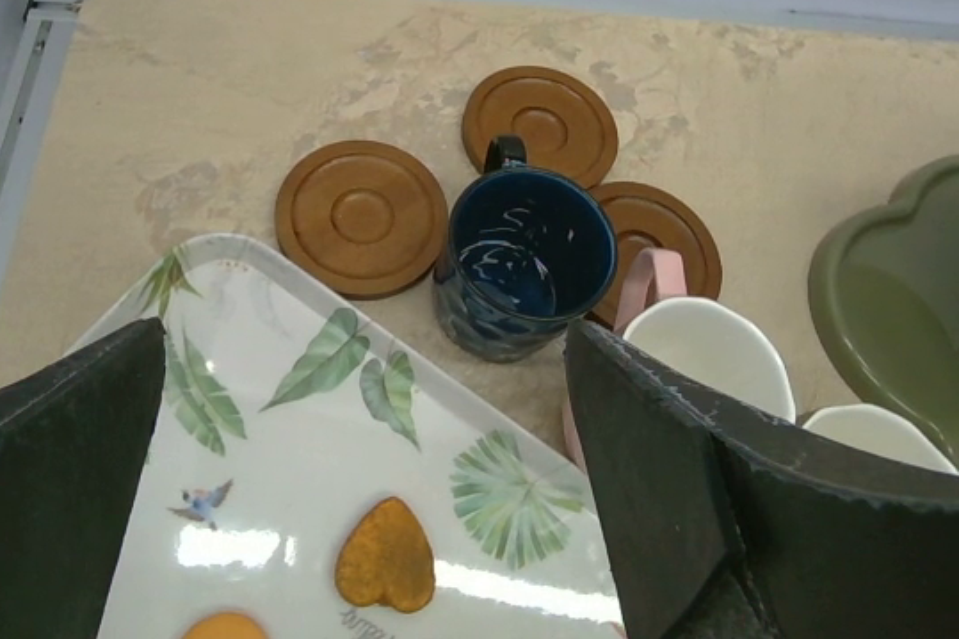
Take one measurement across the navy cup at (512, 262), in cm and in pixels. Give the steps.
Physical size: about 11.4 cm
Edges: (452, 341), (574, 183)
Apparent size = sqrt((574 - 452)^2 + (341 - 183)^2) = 200 px
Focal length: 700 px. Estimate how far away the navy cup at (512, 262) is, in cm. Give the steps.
Depth = focal length * physical size / apparent size = 700 * 11.4 / 200 = 39.9 cm
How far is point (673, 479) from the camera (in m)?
0.093
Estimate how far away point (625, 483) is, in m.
0.112
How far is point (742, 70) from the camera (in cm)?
54.2
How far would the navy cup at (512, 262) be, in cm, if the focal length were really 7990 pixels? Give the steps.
Depth = focal length * physical size / apparent size = 7990 * 11.4 / 200 = 455.4 cm
